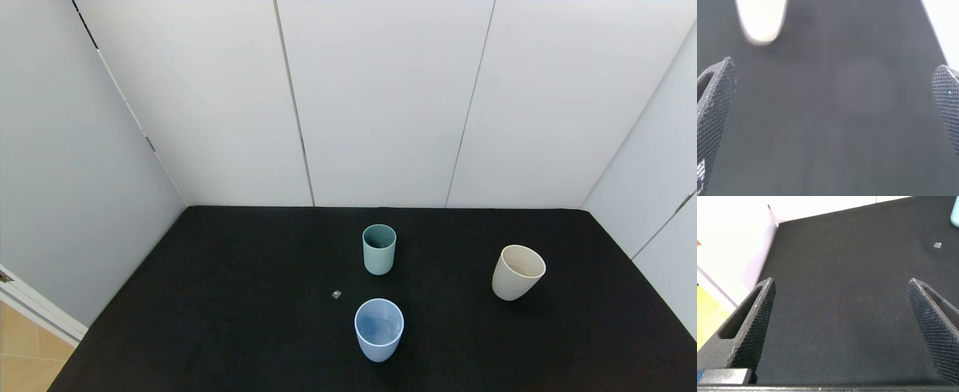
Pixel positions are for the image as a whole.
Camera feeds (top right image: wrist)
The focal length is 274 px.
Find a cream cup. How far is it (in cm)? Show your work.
Position in the image: (761, 2)
Opposite edges: (734, 0), (786, 8)
Size in pixels = √((786 − 734)² + (8 − 0)²) = 53 px
True size ≈ 7.8 cm
Depth = focal length × true size ÷ size in pixels = 274 × 7.8 ÷ 53 = 40.3 cm
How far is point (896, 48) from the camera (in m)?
0.49
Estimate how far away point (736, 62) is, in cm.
42.9
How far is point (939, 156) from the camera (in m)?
0.35
